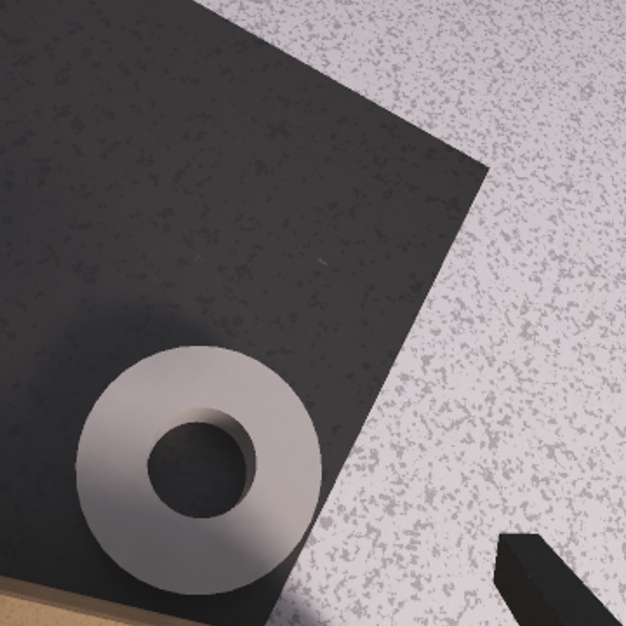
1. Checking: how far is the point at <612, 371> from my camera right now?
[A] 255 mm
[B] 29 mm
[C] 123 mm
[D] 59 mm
[A] 255 mm
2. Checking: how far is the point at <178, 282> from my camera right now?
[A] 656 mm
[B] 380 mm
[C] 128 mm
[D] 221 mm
[D] 221 mm
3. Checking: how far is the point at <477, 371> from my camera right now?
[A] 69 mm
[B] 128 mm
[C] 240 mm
[C] 240 mm
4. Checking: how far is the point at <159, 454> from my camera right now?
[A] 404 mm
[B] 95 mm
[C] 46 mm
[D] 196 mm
[D] 196 mm
